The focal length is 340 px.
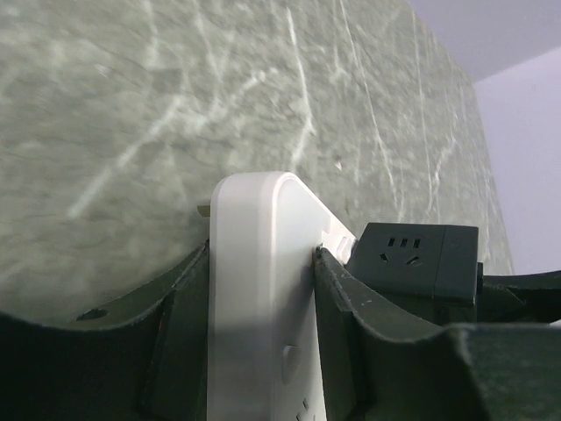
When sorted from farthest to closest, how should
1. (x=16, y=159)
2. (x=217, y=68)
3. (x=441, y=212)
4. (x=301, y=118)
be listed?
(x=441, y=212) > (x=301, y=118) > (x=217, y=68) > (x=16, y=159)

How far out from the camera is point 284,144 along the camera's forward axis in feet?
0.756

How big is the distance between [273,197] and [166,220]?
60 millimetres

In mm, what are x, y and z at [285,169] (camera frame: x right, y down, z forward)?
(4, -28, 225)

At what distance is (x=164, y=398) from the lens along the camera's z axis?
82 millimetres

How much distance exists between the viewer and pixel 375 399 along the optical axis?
0.200 ft

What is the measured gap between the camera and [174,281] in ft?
0.326

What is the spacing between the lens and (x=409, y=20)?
495 mm

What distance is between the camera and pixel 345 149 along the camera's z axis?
28.8 cm

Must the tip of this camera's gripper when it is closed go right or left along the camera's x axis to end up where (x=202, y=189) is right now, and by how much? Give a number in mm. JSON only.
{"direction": "left", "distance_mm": 33}

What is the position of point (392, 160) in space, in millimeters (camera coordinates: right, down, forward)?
(116, -54, 353)

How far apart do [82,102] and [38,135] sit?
0.023 metres

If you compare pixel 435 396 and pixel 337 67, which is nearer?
pixel 435 396

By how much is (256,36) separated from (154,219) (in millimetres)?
151

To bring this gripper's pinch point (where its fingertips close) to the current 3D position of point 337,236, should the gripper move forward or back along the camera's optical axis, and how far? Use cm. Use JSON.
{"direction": "forward", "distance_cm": 3.1}

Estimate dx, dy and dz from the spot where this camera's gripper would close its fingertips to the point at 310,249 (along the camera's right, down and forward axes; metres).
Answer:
(0.020, -0.002, 0.000)

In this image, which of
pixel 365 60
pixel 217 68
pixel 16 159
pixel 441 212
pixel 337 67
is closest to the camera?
pixel 16 159

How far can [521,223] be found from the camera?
0.701 m

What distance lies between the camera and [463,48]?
642 mm

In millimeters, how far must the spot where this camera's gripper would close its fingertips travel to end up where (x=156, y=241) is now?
49

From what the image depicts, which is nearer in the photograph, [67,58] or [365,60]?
[67,58]

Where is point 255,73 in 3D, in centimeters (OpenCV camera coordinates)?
(-1.5, -9.1, 22.3)

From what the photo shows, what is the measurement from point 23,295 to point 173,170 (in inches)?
3.09

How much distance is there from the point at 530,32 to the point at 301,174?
0.660 meters

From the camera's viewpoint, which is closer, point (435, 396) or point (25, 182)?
point (435, 396)

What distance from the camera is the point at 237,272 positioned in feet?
0.402

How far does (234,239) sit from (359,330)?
0.068 m
